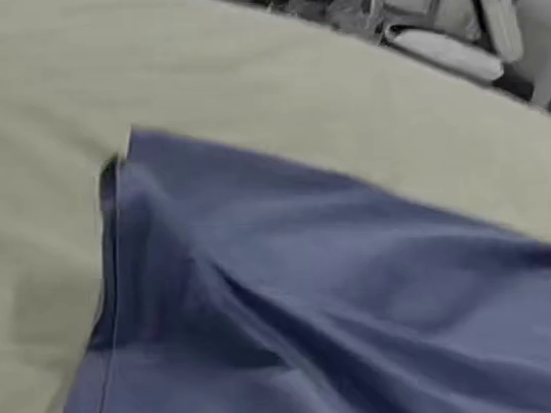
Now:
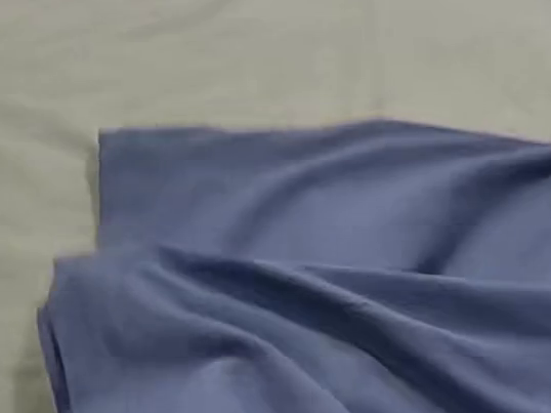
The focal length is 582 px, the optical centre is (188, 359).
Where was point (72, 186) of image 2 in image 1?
[82, 186]
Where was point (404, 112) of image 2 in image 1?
[409, 192]
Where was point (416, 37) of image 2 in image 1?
[429, 129]
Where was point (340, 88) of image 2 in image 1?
[352, 159]
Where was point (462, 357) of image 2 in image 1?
out of view
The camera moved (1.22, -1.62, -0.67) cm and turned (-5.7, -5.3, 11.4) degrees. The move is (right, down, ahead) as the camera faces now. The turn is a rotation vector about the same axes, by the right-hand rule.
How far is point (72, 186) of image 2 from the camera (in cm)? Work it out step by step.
Match in image 1: (82, 186)
Lens distortion: too large to triangulate
Depth ≈ 28.3 cm
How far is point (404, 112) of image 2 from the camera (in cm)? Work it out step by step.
Match in image 1: (409, 192)
Lens distortion: too large to triangulate
Depth ≈ 34.9 cm
